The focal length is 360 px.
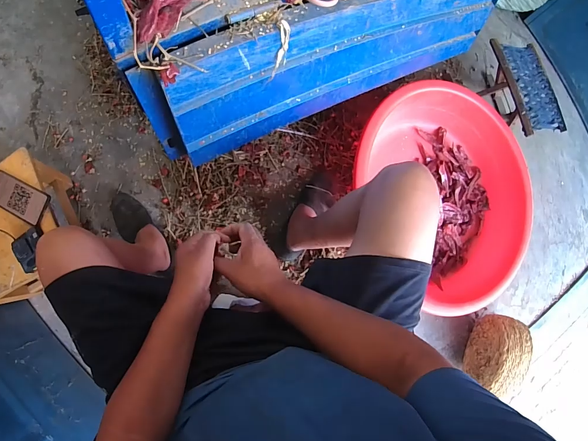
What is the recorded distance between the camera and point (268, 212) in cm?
102.6

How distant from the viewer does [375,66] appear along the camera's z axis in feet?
2.432

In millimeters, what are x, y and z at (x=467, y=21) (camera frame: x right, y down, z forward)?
(484, -505, 759)

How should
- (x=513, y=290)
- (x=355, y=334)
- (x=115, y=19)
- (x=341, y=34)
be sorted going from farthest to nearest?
1. (x=513, y=290)
2. (x=341, y=34)
3. (x=355, y=334)
4. (x=115, y=19)

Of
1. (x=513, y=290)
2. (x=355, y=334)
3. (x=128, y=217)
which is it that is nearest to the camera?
(x=355, y=334)

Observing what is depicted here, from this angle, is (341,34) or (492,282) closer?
(341,34)

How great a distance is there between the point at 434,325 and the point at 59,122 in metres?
1.413

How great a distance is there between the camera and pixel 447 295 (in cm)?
100.4

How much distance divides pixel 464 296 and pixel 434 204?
1.880 ft

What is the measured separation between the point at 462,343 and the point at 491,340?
192 millimetres

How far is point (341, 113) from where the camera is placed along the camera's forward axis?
107.9 centimetres

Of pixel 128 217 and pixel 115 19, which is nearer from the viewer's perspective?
pixel 115 19

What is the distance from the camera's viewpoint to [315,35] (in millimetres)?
529

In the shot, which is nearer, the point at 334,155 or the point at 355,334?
the point at 355,334

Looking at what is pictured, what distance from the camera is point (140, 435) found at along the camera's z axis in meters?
0.331

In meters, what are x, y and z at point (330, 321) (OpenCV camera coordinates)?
(0.050, 0.129, 0.452)

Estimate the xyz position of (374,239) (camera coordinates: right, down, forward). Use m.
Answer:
(0.127, 0.030, 0.556)

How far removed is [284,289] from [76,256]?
29.5cm

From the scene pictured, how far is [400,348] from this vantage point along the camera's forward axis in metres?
0.406

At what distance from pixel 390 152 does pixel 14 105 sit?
1250mm

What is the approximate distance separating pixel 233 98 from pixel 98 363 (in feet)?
1.550

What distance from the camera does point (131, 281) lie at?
1.551ft

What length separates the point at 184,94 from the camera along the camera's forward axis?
0.487 m
